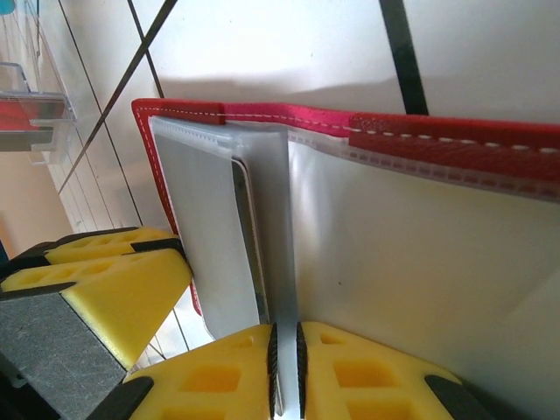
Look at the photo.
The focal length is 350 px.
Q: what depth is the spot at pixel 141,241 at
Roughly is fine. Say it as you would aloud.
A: Fourteen centimetres.
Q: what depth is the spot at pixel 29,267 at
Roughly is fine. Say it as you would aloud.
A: Fifteen centimetres.
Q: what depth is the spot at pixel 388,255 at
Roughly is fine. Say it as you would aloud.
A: Seven centimetres.
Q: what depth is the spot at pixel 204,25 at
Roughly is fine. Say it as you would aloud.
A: Nine centimetres.
